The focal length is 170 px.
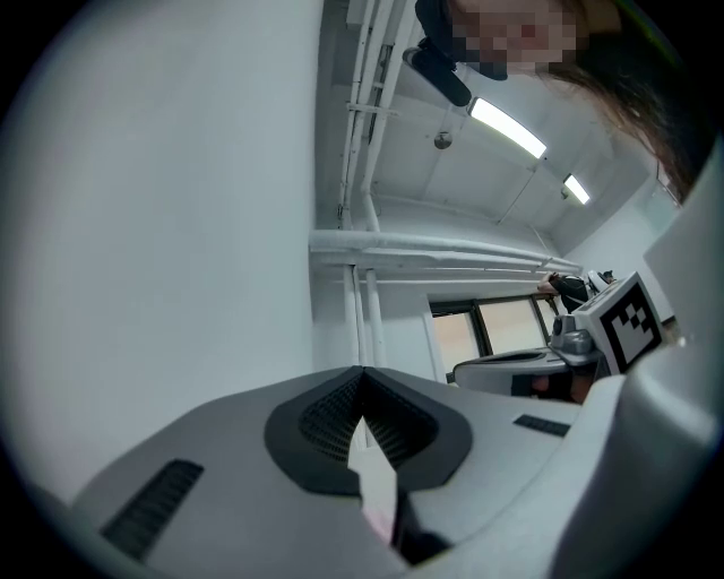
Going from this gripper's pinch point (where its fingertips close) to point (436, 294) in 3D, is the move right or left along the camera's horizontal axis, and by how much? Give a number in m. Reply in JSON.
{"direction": "right", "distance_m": 0.785}

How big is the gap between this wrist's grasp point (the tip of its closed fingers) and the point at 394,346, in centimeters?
138.4

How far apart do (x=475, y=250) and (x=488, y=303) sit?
132.5 cm

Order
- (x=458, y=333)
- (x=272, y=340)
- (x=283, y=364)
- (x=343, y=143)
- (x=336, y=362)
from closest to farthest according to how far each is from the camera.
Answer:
(x=272, y=340), (x=283, y=364), (x=336, y=362), (x=343, y=143), (x=458, y=333)

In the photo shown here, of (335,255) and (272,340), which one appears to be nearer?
(272,340)

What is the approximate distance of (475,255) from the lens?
159.1cm

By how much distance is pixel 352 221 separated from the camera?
176.3 cm

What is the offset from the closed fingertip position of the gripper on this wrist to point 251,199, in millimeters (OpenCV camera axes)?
(-255, -249, 206)

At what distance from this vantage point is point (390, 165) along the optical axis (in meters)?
1.841

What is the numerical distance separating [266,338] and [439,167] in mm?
2593

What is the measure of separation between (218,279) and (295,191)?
2.219 feet

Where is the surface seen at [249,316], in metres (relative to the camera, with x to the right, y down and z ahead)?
(-0.248, 0.064, 0.331)

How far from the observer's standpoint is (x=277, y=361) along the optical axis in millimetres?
500

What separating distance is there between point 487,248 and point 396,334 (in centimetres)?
119.5

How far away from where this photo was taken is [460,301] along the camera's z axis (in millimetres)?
2093

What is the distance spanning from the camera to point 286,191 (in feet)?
1.899

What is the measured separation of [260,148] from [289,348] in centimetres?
67.5

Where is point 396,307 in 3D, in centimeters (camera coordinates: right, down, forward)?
(31.5, 18.6, 155.7)

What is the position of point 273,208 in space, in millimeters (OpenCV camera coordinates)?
(-274, -241, 460)

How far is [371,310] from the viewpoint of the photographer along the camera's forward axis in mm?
1314

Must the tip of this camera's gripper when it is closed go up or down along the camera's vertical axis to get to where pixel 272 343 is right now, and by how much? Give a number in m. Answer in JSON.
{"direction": "down", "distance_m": 0.117}

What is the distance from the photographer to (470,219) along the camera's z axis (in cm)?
242.2

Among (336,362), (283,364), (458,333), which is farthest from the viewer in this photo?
(458,333)

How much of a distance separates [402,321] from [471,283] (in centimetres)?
118.1

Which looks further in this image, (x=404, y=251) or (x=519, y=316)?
(x=519, y=316)

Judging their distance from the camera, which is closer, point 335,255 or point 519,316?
point 335,255

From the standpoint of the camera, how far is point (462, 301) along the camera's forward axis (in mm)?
2097
